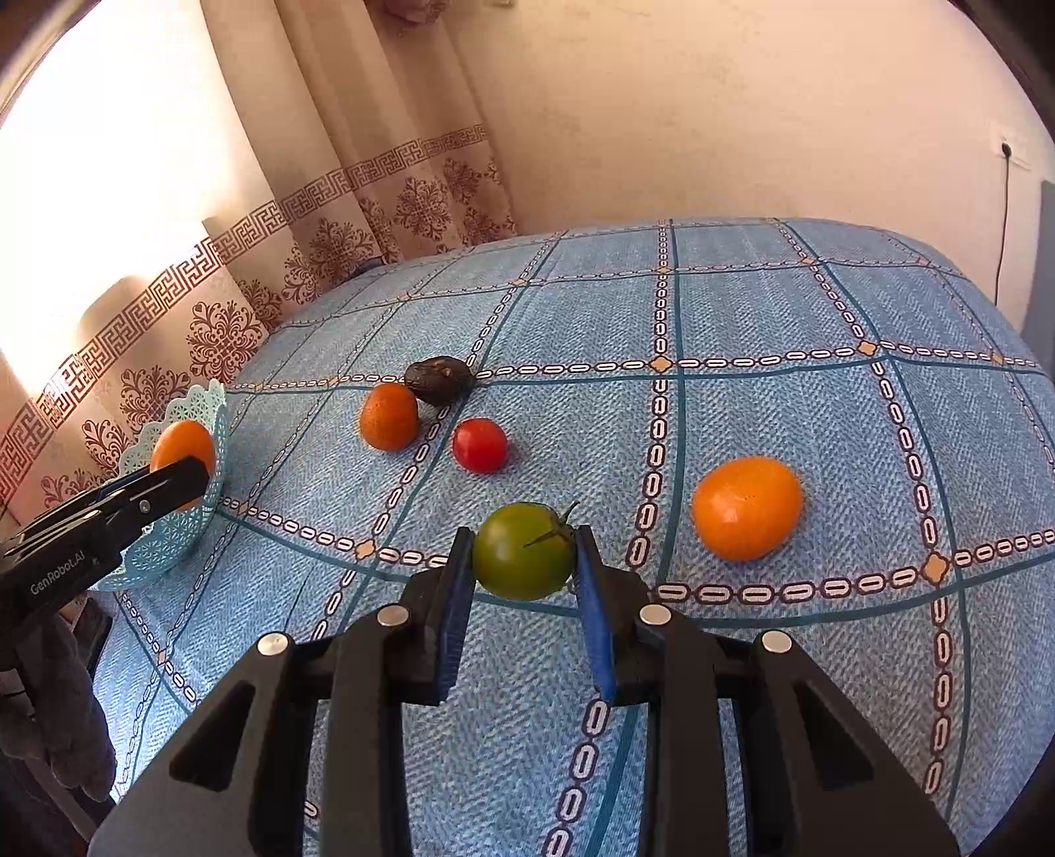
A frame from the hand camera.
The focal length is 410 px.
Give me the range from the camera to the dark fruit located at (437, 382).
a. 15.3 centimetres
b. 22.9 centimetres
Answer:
b
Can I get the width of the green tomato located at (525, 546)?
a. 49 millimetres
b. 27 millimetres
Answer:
b
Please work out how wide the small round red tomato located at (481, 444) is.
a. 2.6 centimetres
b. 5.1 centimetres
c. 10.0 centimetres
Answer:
a
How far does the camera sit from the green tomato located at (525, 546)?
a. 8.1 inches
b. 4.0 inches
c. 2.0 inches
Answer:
b
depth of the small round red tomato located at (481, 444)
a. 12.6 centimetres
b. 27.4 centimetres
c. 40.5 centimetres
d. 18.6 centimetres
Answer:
d
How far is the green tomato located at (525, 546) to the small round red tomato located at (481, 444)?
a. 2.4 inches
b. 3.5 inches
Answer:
b
